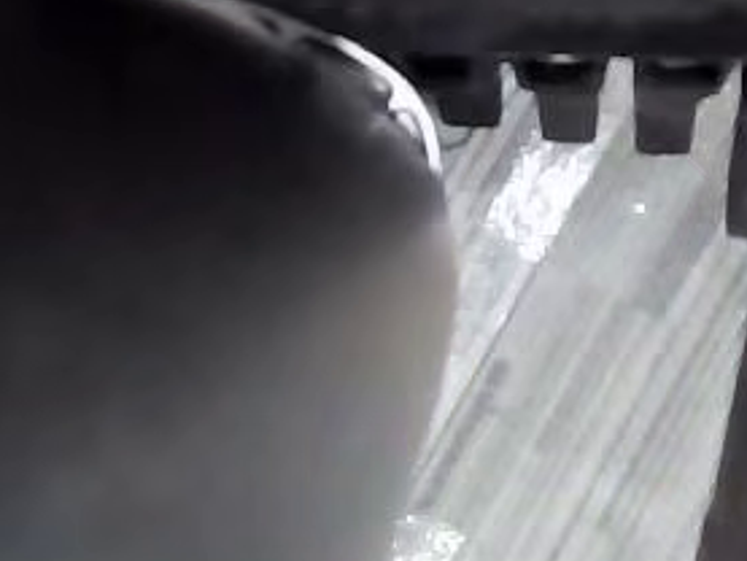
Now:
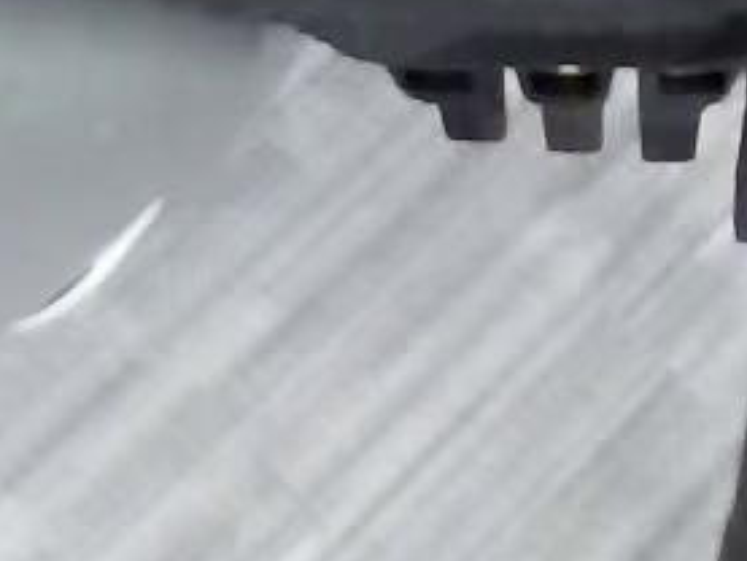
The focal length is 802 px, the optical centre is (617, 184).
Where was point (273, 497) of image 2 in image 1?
out of view
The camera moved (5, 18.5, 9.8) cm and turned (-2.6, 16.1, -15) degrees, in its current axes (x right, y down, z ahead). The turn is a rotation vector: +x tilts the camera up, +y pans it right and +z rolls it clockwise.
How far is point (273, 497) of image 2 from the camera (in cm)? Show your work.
Same point in image 1: out of view, so can't triangulate
Depth by eye ≈ 76.2 cm
